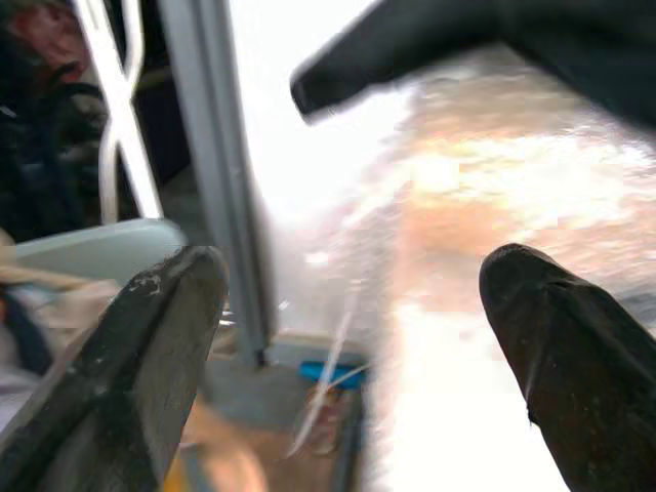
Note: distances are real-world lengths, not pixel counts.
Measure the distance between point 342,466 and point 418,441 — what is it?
0.683 meters

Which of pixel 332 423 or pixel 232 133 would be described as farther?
pixel 332 423

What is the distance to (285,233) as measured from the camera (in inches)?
32.78

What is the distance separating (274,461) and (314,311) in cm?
31.2

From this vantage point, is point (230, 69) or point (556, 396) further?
point (230, 69)

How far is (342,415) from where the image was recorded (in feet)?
2.874

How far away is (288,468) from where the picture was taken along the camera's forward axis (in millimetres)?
830

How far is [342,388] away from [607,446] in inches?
35.38

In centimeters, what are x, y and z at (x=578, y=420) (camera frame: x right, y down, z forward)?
(4.1, 2.9, 6.9)

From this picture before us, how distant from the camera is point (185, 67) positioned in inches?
24.59

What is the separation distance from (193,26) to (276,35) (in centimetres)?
12.0

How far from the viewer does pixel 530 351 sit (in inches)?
3.19

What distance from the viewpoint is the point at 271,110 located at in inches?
27.53

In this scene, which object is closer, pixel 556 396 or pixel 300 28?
pixel 556 396

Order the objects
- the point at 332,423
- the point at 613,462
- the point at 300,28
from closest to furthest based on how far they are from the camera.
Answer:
the point at 613,462 < the point at 300,28 < the point at 332,423

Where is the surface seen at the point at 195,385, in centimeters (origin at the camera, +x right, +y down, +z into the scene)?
(-2.7, 2.8, 8.3)

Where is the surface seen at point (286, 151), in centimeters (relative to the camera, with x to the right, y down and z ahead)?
(-7.9, -16.5, 73.8)

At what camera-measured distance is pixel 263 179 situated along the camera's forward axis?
2.555 ft

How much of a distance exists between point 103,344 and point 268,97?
0.682 meters

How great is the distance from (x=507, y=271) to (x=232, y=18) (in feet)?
2.169

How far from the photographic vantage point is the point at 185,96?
2.132 ft

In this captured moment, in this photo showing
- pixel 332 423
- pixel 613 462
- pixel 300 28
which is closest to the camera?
pixel 613 462

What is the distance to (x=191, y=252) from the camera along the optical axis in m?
0.090
